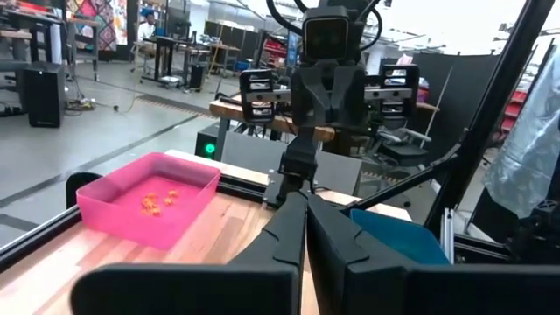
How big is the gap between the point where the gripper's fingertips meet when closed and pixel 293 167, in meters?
0.577

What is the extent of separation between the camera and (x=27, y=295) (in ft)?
1.203

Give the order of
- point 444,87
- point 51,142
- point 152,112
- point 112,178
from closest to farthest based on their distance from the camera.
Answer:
point 112,178, point 51,142, point 444,87, point 152,112

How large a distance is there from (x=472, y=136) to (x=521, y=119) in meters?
2.476

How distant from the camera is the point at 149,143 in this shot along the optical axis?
3036 millimetres

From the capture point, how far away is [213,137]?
7.261ft

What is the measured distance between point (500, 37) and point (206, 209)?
510.5cm

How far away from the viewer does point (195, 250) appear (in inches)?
20.19

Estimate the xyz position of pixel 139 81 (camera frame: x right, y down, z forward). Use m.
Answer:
(-2.761, -1.514, 5.470)

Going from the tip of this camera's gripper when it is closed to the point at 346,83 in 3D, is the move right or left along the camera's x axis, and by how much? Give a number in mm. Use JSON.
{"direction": "right", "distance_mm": 51}

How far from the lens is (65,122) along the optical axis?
122.13 inches

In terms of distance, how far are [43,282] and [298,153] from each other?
0.503 m

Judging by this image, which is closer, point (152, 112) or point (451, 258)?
point (451, 258)

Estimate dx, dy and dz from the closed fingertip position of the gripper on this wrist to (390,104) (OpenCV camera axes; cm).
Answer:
(10.7, -7.9, 19.5)

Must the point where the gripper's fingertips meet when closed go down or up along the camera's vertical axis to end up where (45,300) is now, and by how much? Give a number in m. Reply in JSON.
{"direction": "down", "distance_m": 0.165}

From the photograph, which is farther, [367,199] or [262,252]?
[367,199]

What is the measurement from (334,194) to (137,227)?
1.795 feet

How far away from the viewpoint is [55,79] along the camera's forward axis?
109.77 inches

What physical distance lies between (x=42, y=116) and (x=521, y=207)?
4.442 m

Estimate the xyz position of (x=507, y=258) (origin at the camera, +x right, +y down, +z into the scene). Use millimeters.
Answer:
(557, 244, 693)

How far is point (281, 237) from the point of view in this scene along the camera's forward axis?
0.069 meters

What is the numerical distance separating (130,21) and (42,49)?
230.6 cm

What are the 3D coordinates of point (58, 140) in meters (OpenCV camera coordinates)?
(-2.136, -0.185, 2.678)

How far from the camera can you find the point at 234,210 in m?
0.666

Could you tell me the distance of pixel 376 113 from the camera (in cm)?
31.4

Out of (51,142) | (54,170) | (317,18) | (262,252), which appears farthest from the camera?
(51,142)

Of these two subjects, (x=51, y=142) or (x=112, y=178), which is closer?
(x=112, y=178)
